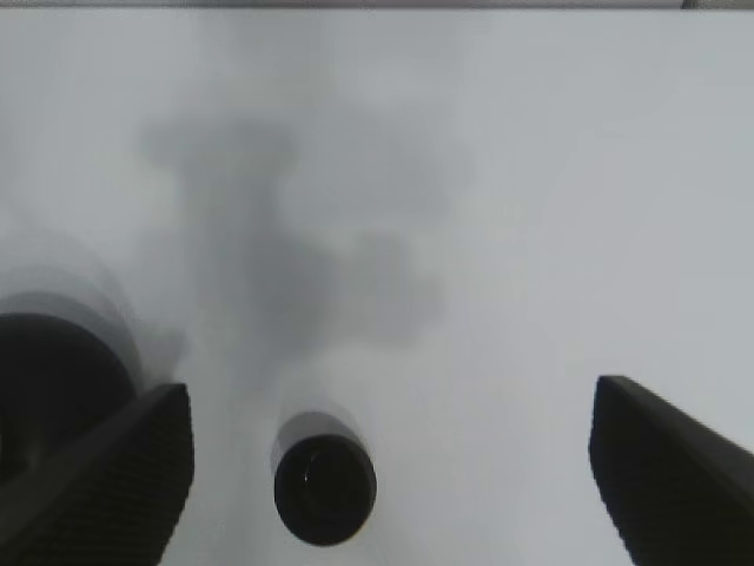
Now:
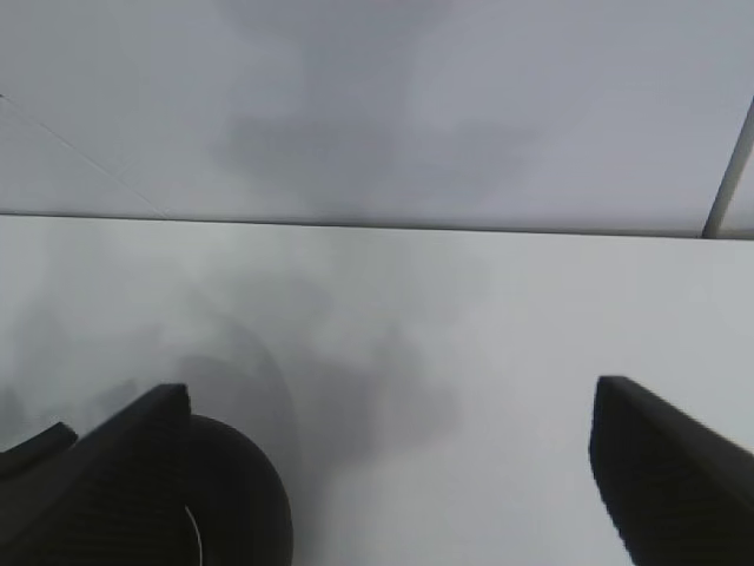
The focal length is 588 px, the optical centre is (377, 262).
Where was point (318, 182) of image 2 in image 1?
out of view
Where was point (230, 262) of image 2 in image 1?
[169, 65]
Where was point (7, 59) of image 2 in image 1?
out of view
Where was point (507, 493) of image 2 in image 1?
[476, 301]
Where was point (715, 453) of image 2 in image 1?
on the gripper
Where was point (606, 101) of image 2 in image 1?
out of view
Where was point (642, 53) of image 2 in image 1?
out of view
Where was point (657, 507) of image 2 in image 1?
on the gripper
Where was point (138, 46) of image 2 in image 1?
out of view
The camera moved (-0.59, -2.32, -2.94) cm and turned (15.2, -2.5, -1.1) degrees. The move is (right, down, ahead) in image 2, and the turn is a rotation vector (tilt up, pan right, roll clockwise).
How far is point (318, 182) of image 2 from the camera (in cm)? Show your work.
In image 1: out of view, so can't triangulate
Depth by eye ≈ 41.5 cm
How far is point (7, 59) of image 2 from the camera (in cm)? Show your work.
In image 1: out of view, so can't triangulate
Depth by eye ≈ 34.0 cm
